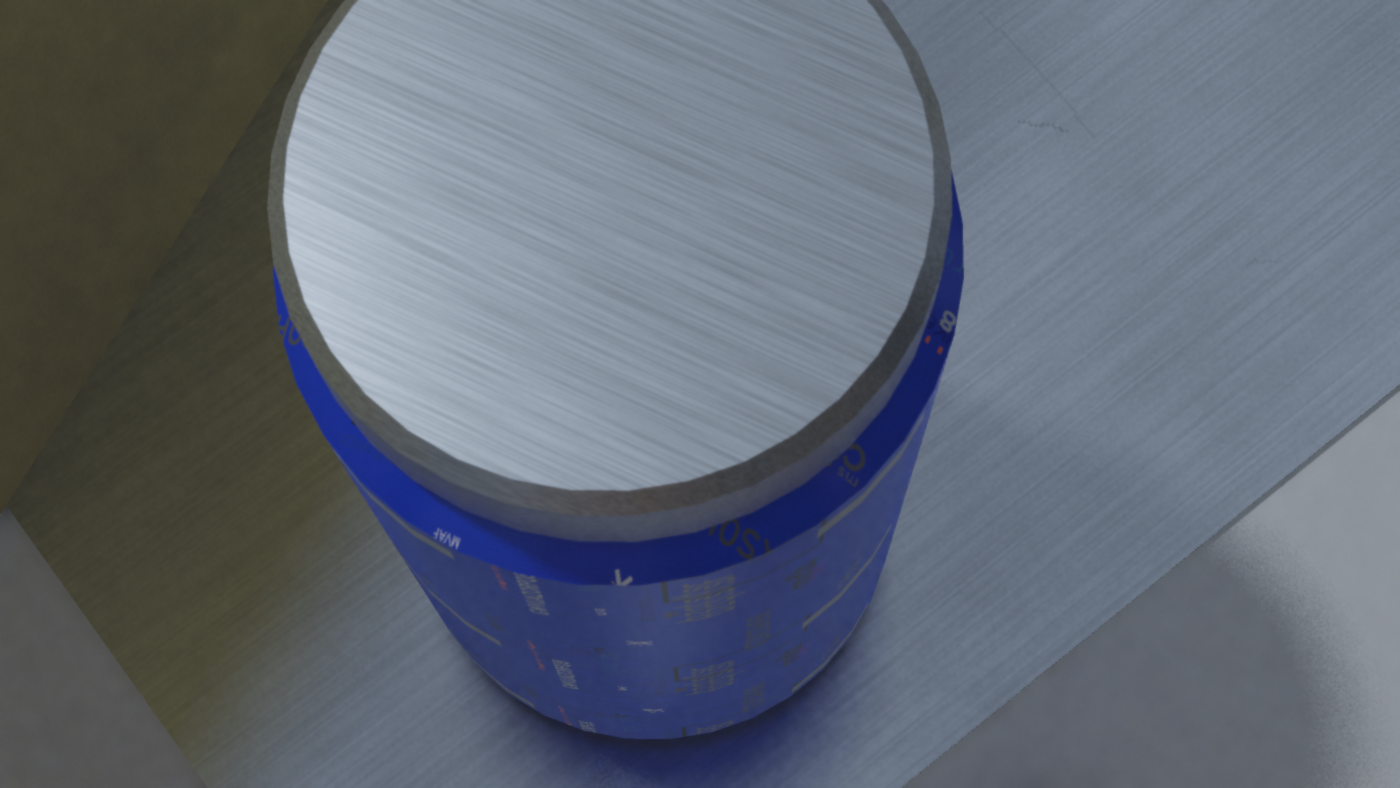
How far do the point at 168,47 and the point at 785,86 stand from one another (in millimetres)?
142

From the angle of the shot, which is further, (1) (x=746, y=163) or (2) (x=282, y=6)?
(2) (x=282, y=6)

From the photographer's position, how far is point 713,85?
0.731 feet

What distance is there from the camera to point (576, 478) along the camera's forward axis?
8.31 inches

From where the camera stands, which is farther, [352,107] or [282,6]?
[282,6]

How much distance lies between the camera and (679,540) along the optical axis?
226 millimetres

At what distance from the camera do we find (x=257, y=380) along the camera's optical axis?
359 mm

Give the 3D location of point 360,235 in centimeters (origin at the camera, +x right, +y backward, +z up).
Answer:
(-3.4, -21.9, 1.6)

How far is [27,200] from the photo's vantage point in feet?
1.026

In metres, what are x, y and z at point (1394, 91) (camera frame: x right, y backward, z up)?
(0.117, -0.372, 0.051)

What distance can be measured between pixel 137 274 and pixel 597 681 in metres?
0.120

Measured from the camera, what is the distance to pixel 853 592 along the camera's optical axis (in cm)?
29.7

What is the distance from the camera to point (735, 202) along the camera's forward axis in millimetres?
219

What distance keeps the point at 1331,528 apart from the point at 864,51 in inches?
6.41

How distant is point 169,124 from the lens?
344 mm

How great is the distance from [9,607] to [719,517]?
0.173 meters

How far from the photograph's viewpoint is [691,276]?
0.217 m

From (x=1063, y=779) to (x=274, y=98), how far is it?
0.172m

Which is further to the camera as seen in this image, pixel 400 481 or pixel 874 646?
pixel 874 646

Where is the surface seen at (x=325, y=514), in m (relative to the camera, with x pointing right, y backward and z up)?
(-0.060, -0.353, -0.019)

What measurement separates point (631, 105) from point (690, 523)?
43mm
